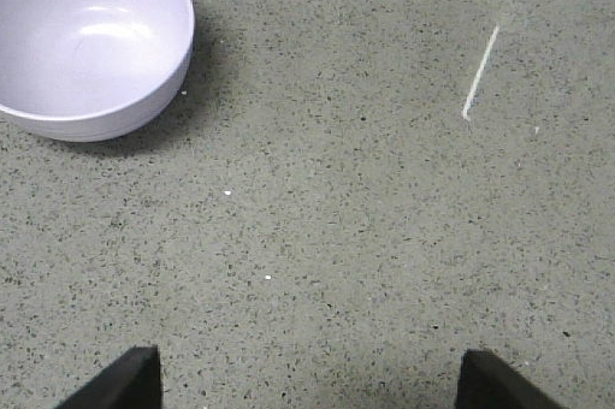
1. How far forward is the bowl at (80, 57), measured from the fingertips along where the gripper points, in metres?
0.302 metres.
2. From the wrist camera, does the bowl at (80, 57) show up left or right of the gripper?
Left.
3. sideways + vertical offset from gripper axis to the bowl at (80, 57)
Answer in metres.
Left: 0.146 metres, up: 0.044 metres.
